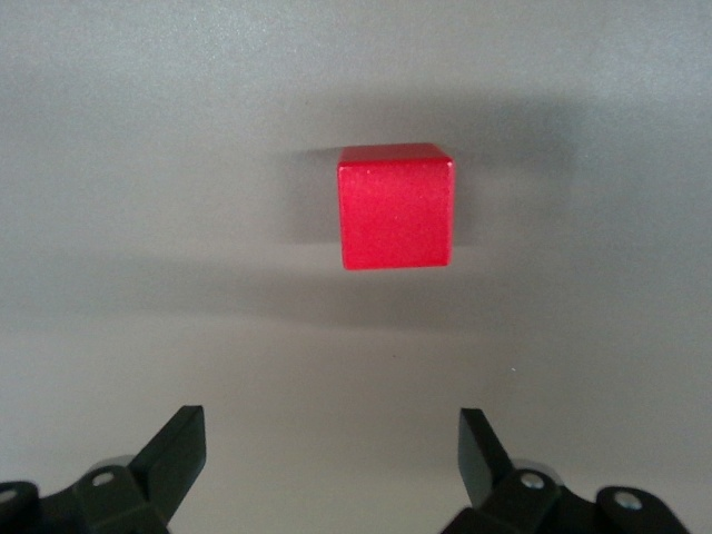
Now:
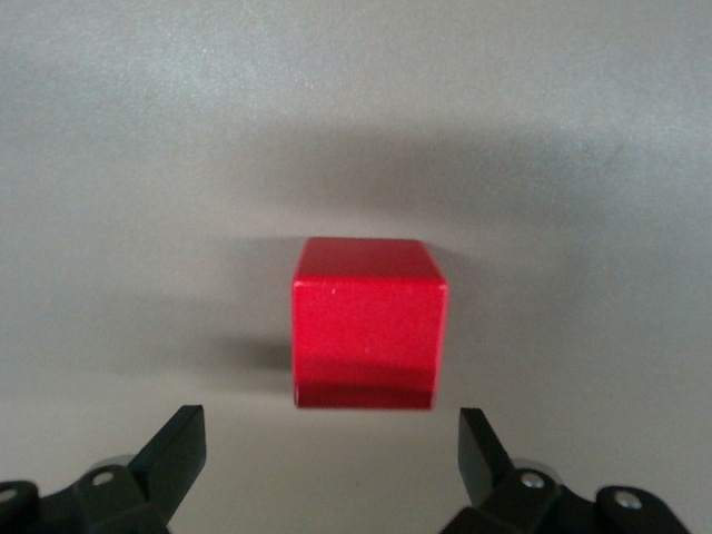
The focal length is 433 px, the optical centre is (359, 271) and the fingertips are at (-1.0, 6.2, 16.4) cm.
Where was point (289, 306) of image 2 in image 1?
[336, 189]
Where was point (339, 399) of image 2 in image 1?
[377, 259]
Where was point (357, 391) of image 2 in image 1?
[390, 251]
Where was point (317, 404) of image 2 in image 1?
[360, 266]
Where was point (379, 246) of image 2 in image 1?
[401, 146]
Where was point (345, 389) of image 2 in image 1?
[380, 251]
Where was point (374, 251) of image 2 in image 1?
[396, 150]
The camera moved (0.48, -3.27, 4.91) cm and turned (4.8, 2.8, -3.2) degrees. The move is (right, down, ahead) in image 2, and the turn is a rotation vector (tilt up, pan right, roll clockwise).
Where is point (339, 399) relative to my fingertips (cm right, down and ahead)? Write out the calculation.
Match in image 1: (377, 259)
Lens distortion: small
Without the rotation = (377, 259) rotated by (-4.8, -2.8, 3.2) degrees = (355, 296)
Parallax in y = 296 - 399 = -103 px
Pixels from centre = 296 - 271 = 25 px
Depth = (focal length * move down - pixels from centre * move ahead) / parallax = (433 * (-3.27) - 25 * 4.91) / (-103) = (-1415.91 - 122.75) / (-103) = -1538.66 / (-103) = 14.9 cm
Right of the camera = (x - centre x) * depth / focal length = (339 - 359) * 14.9 / 433 = -0.7 cm
Down from the camera = (y - centre y) * depth / focal length = (399 - 271) * 14.9 / 433 = 4.4 cm
Offset = (right, down, depth) - fingertips = (-0.7, 4.4, 14.9) - (-1.0, 6.2, 16.4) = (0.3, -1.8, -1.5) cm
Is that point where the fingertips would close? no
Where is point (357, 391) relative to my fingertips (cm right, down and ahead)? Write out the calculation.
Match in image 1: (390, 251)
Lens distortion: small
Without the rotation = (390, 251) rotated by (-4.8, -2.8, 3.2) degrees = (369, 288)
Parallax in y = 288 - 391 = -103 px
Pixels from centre = 288 - 271 = 17 px
Depth = (focal length * move down - pixels from centre * move ahead) / parallax = (433 * (-3.27) - 17 * 4.91) / (-103) = (-1415.91 - 83.47) / (-103) = -1499.38 / (-103) = 14.6 cm
Right of the camera = (x - centre x) * depth / focal length = (357 - 359) * 14.6 / 433 = -0.1 cm
Down from the camera = (y - centre y) * depth / focal length = (391 - 271) * 14.6 / 433 = 4.0 cm
Offset = (right, down, depth) - fingertips = (-0.1, 4.0, 14.6) - (-1.0, 6.2, 16.4) = (0.9, -2.2, -1.8) cm
Is that point where the fingertips would close? no
